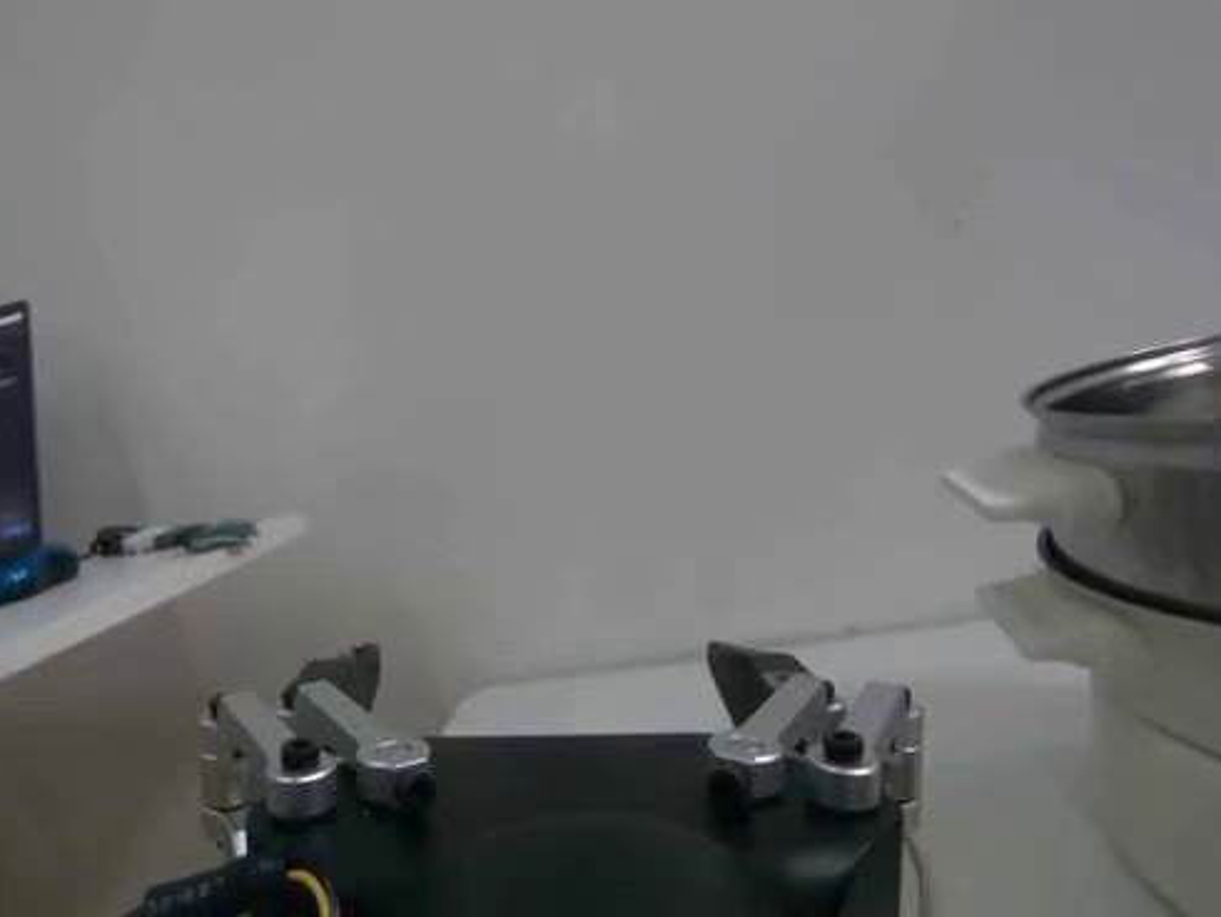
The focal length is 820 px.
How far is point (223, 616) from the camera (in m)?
0.808
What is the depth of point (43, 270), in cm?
78.9
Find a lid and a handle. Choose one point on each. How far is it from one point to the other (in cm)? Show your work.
Lid: at (1189, 389), depth ≈ 42.5 cm
Handle: at (1025, 484), depth ≈ 33.1 cm
Gap across the image ≈ 15.5 cm
Depth gap = 42.5 - 33.1 = 9.4 cm
Total distance = sqrt(gap across the image^2 + depth gap^2) = sqrt(15.5^2 + 9.4^2) = 18.1 cm
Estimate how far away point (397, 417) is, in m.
0.749
